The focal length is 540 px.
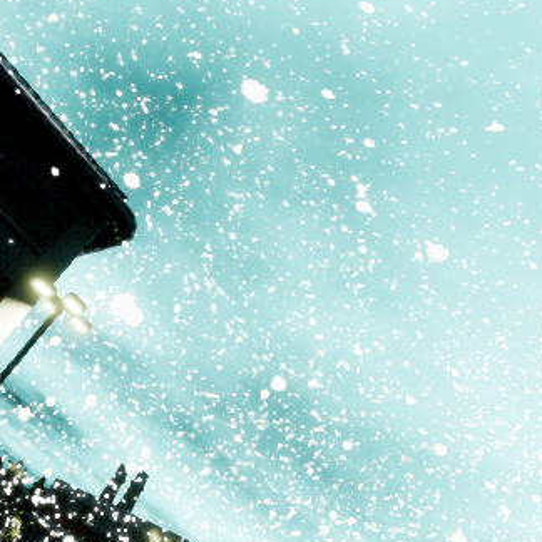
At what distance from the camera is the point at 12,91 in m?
16.3

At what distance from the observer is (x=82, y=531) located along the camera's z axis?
51.6 meters

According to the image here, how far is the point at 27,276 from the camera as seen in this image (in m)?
17.5

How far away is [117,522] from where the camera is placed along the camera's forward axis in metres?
49.8

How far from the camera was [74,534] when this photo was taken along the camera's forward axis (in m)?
51.9

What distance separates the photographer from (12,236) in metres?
17.3

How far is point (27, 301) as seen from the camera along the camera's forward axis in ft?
57.2

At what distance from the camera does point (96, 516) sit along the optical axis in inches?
2046
